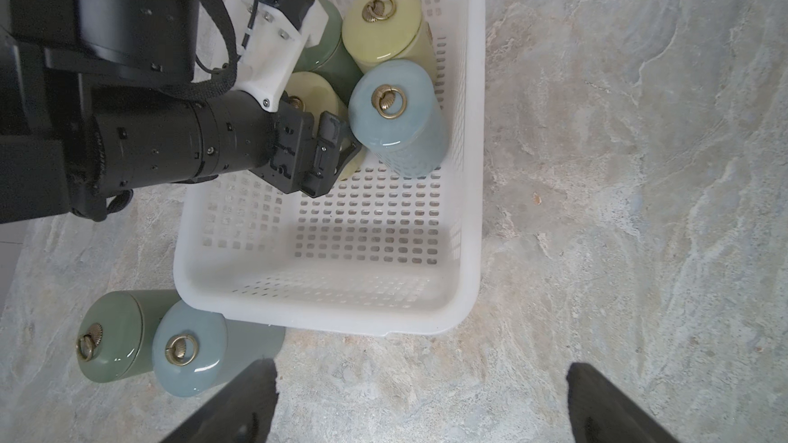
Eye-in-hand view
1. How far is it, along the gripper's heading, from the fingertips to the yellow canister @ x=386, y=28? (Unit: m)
0.247 m from the fingertips.
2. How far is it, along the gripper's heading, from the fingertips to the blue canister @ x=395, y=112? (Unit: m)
0.194 m from the fingertips.
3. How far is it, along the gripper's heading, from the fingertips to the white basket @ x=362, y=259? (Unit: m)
0.212 m from the fingertips.
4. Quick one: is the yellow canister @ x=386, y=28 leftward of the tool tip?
Yes.
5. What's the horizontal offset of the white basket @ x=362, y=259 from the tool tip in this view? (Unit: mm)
Roughly 67 mm to the left.
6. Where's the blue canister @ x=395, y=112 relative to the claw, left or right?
It's left for the blue canister @ x=395, y=112.
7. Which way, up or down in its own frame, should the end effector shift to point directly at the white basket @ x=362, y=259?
It's down in the gripper's frame.
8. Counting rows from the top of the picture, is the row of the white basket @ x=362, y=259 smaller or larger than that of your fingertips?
The row number is smaller for the white basket @ x=362, y=259.
